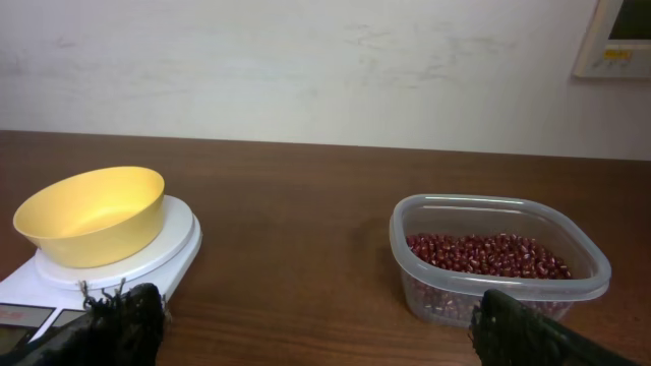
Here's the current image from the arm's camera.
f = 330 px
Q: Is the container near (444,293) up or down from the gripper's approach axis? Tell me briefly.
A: The gripper should go down.
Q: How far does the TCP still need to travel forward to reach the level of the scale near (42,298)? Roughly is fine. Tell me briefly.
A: 14 centimeters along the approach axis.
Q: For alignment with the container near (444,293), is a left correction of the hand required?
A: No
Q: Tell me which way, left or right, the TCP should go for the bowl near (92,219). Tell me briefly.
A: Should be left.
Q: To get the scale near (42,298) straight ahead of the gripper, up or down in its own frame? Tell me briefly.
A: It's down in the gripper's frame.
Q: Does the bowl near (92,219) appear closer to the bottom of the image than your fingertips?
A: No.
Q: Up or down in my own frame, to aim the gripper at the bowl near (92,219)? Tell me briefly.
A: It's down.
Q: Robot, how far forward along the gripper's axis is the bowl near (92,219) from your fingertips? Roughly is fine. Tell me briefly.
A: 22 centimeters from the fingertips.
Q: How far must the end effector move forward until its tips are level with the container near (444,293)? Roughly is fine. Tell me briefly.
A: 12 centimeters in the pointing direction.
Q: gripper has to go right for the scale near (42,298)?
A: No
